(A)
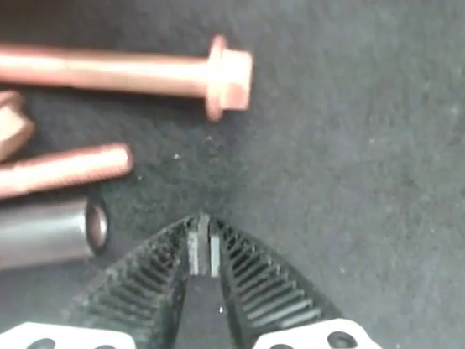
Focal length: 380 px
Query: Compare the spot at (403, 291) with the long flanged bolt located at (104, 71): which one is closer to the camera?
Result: the long flanged bolt located at (104, 71)
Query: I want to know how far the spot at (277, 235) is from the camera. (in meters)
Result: 0.143 metres
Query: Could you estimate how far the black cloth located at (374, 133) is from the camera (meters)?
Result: 0.132 metres
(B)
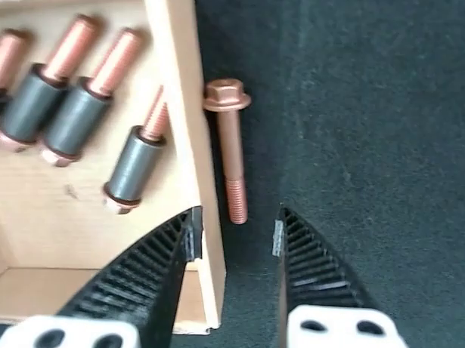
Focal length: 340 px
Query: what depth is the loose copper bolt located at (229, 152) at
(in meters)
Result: 0.164 metres
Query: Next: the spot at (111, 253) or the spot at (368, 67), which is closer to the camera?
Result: the spot at (368, 67)
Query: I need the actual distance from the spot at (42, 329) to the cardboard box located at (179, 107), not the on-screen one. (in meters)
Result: 0.077 metres
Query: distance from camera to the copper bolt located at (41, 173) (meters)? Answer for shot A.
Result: 0.124 metres
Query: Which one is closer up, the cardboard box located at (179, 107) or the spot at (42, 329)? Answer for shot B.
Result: the spot at (42, 329)
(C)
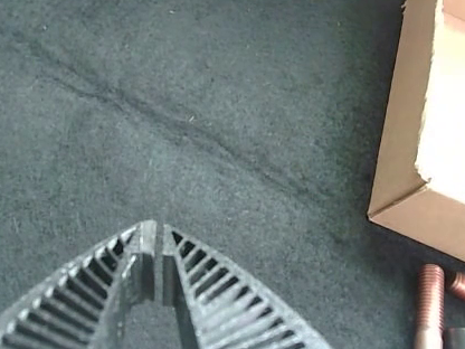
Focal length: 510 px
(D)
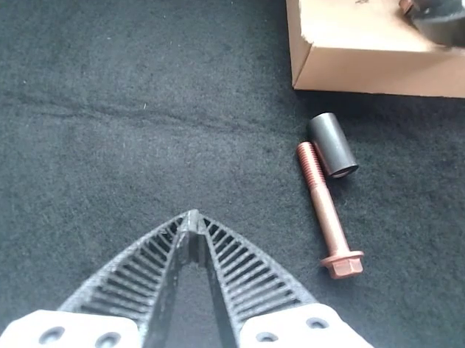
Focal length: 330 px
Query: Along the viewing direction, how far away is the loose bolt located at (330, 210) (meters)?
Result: 0.194 metres
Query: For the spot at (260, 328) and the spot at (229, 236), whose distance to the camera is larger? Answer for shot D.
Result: the spot at (229, 236)
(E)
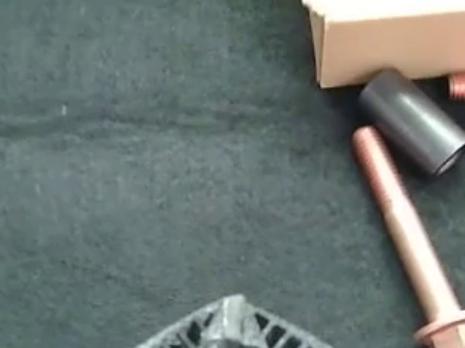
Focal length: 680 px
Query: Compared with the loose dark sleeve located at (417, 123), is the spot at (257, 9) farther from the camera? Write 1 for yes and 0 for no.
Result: 1
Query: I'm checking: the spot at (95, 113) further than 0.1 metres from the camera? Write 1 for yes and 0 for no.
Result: 1
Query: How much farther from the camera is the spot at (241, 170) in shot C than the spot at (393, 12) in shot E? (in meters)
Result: 0.038 metres
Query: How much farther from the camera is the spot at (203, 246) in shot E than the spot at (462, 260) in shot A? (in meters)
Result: 0.078 metres
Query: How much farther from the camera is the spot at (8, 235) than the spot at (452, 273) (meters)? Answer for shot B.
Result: 0.032 metres
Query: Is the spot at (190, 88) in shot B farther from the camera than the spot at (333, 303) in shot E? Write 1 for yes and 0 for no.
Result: 0
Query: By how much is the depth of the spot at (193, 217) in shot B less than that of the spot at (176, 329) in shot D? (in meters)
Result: 0.052 metres
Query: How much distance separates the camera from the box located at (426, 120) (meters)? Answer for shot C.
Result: 0.229 metres
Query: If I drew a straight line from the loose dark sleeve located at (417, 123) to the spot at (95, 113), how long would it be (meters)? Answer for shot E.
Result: 0.113 metres
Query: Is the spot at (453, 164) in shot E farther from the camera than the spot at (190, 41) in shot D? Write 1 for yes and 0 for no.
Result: 0
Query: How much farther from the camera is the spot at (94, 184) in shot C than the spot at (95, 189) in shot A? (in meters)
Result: 0.077 metres
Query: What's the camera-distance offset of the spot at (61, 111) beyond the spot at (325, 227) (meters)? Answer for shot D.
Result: 0.031 metres
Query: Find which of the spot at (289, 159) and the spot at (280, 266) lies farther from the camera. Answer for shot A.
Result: the spot at (289, 159)
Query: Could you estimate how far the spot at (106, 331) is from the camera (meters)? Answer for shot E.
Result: 0.215 metres
